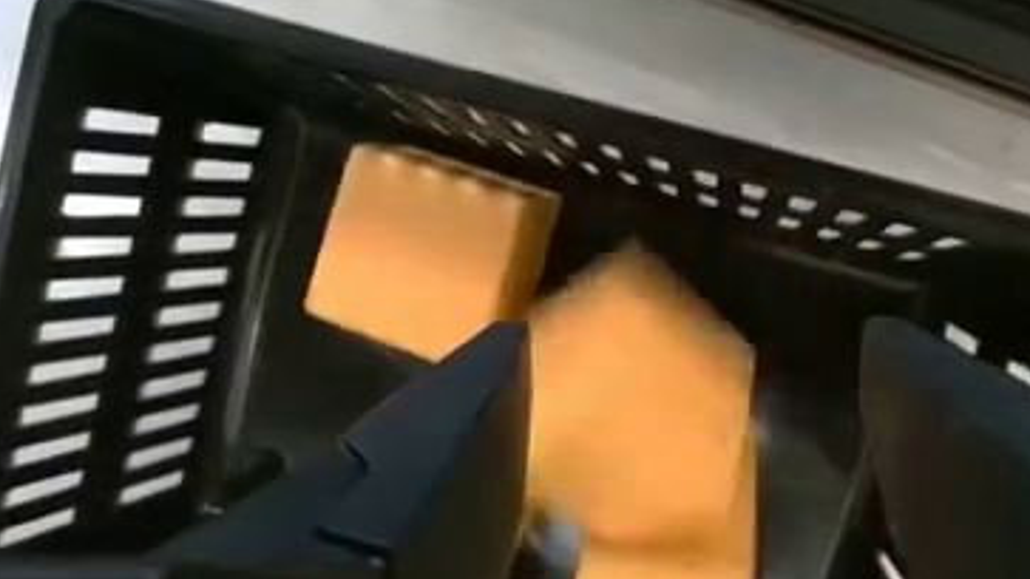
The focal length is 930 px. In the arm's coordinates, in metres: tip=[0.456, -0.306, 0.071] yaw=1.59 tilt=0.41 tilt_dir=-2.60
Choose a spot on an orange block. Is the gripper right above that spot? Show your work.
Orange block: at (642, 455)
Spot straight below the gripper: (758, 311)
Error right in the picture ≈ -0.014 m
Error up in the picture ≈ -0.019 m
Picture right, in the arm's axes = (cos(yaw), sin(yaw)) = (cos(1.59), sin(1.59)) = (-0.019, 1.000)
Picture up, in the arm's axes = (-sin(yaw), cos(yaw)) = (-1.000, -0.019)
Move = error right × picture right + error up × picture up = -0.014 × (-0.019, 1.000) + (-0.019) × (-1.000, -0.019) = (0.019, -0.014) m
Goal = tip + move = (0.456, -0.306) + (0.019, -0.014) = (0.475, -0.320) m
Length of the move = √(0.019² + (-0.014)²) = 0.024 m
Lined up (within 0.02 m)? 0.024 ≥ 0.02, so no
